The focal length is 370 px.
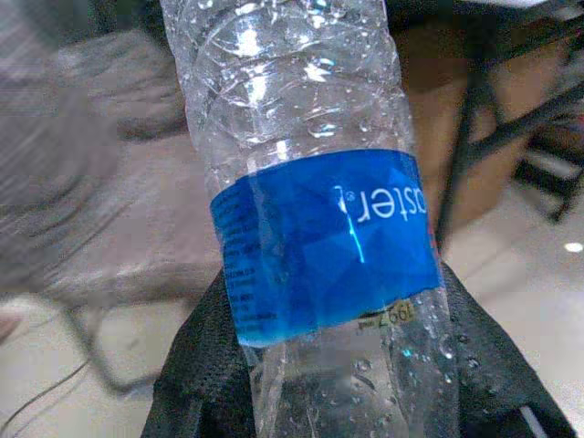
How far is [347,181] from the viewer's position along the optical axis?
6.1 cm

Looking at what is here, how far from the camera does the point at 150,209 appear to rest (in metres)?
0.60

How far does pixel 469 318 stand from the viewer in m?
0.06

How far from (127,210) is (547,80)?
3.004 ft

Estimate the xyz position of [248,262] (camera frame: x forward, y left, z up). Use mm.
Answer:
(65, 8, -8)

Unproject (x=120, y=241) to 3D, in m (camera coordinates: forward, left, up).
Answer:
(0.557, 0.261, -0.035)

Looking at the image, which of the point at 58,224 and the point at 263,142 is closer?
the point at 263,142

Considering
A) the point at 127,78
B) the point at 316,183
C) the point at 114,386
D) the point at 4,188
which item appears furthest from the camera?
the point at 127,78

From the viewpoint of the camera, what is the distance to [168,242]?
1.786 ft

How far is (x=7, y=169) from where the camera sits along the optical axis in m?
0.49

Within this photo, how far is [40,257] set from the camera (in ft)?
1.66

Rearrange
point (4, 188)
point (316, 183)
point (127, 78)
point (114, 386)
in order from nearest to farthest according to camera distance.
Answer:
point (316, 183) → point (4, 188) → point (114, 386) → point (127, 78)

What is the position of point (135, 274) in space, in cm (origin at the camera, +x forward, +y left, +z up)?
(51.8, 22.3, -7.8)

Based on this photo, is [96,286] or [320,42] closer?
[320,42]

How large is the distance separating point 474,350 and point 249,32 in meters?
0.07

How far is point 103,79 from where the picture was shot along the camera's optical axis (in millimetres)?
1010

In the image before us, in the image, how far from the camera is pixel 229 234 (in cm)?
6.7

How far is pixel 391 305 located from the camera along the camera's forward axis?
61mm

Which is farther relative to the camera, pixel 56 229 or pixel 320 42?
pixel 56 229

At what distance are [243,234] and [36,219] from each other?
562mm

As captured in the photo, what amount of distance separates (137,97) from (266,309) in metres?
1.01

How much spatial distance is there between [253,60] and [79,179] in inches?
24.91

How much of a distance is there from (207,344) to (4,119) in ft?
1.98
